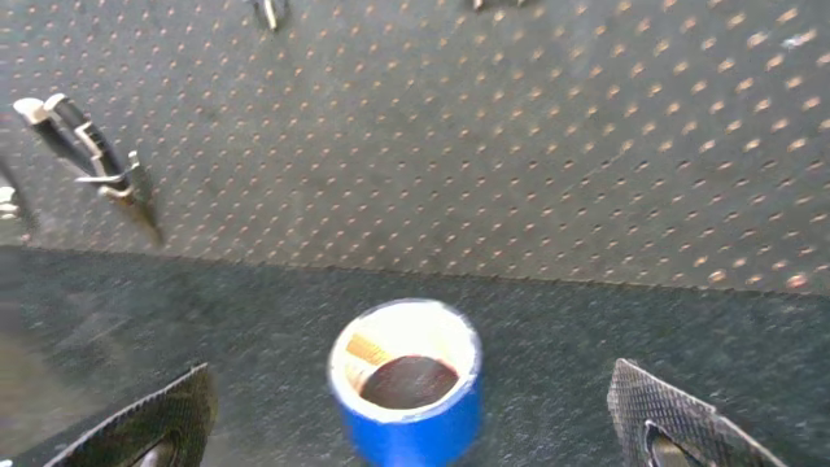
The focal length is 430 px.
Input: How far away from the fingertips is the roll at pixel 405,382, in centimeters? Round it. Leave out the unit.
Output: 21
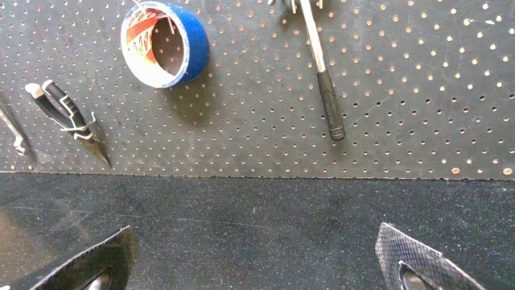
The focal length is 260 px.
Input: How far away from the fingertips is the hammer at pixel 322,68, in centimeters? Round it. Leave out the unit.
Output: 25
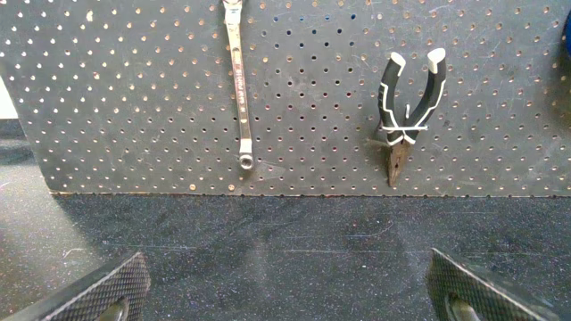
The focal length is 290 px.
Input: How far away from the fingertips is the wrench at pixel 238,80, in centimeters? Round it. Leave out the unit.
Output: 25
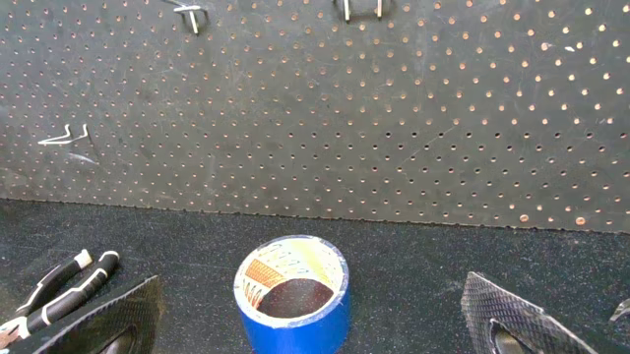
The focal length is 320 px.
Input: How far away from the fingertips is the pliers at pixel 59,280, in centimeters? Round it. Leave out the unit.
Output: 36
